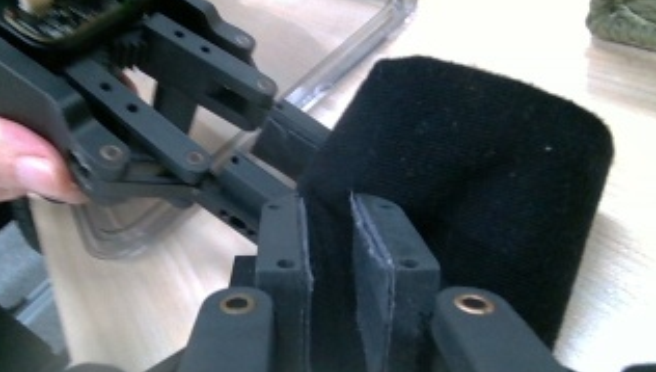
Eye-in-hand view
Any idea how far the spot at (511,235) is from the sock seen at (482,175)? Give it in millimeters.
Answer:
12 mm
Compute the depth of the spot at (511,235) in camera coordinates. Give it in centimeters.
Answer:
8.6 cm
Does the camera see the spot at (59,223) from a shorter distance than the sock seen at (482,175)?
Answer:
no
